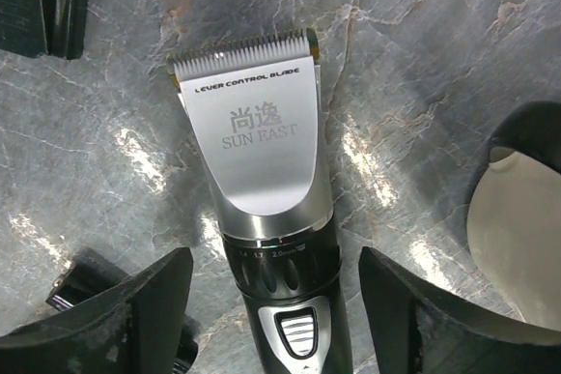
Is the clipper at (248, 92) to the right of the black comb guard at (29, 14) or to the left of it, in the image? -> right
Answer up or down. In the frame, which way is the black comb guard at (29, 14) from the clipper at (248, 92)? -> up
